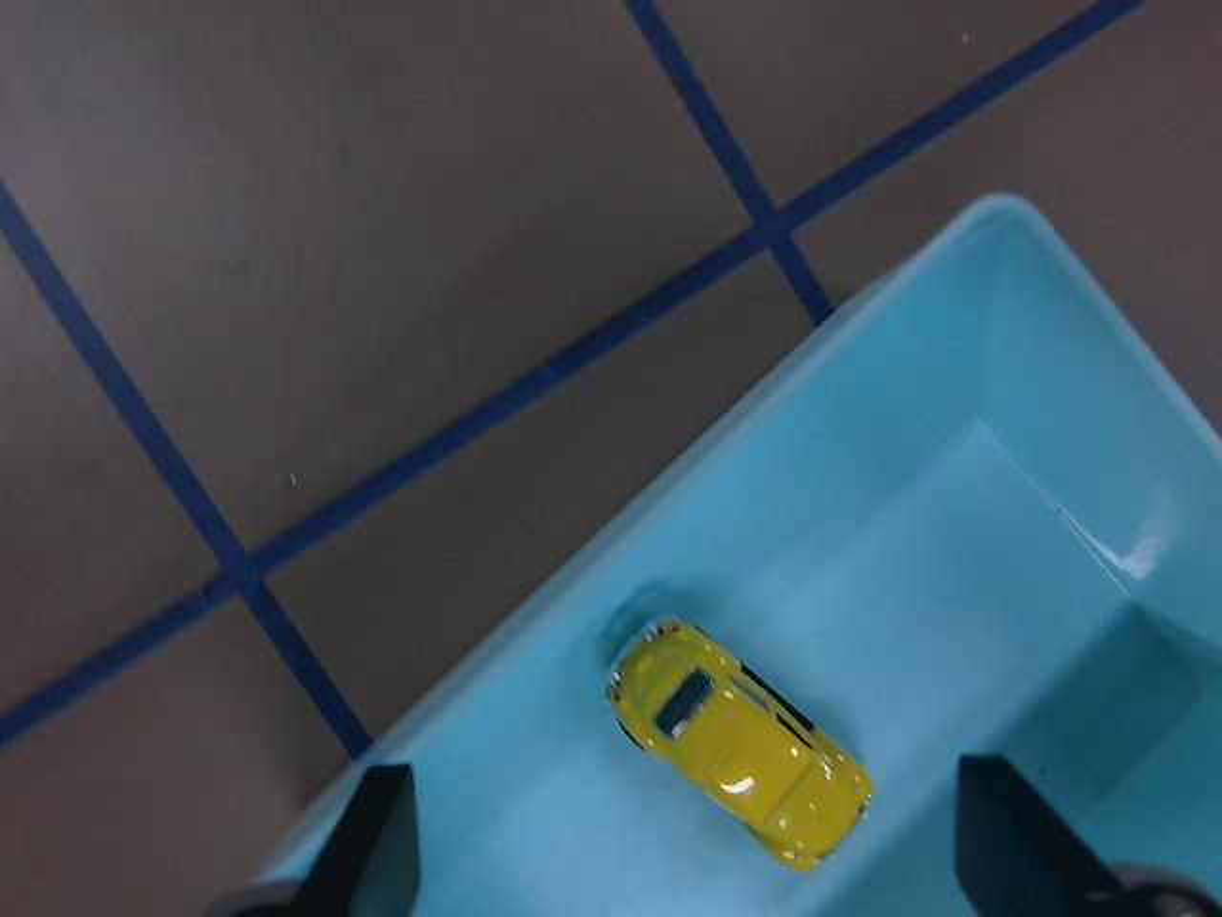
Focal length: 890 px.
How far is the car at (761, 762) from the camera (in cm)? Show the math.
Actual span ≈ 10.4 cm
Edge pixels: (625, 650), (847, 833)
Span in the image = √((847 − 625)² + (833 − 650)²) = 288 px
Distance from the camera = focal length × actual span ÷ span in the image = 890 × 10.4 ÷ 288 = 32.1 cm
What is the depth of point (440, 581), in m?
0.342
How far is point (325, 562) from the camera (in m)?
0.339
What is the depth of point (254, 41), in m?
0.330
